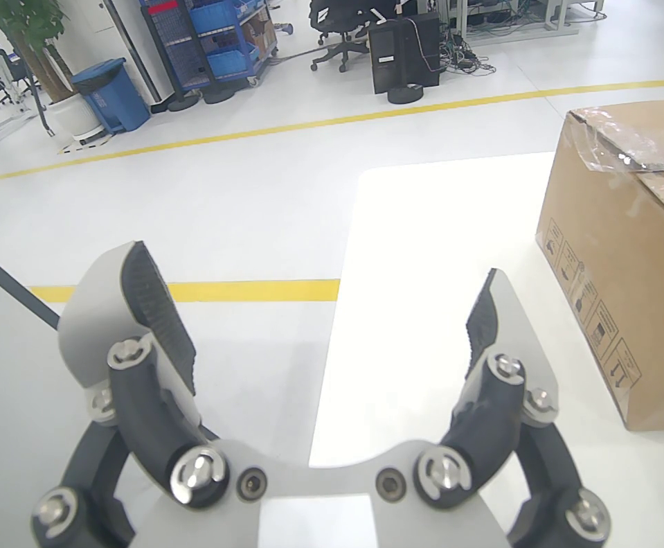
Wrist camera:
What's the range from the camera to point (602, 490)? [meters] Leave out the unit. 0.239
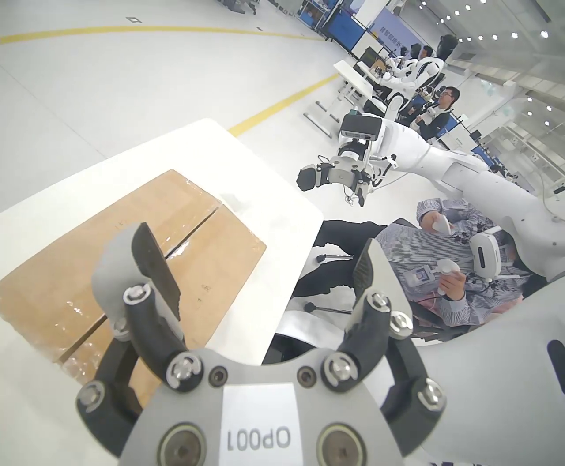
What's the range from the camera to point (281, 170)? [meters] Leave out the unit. 2.005
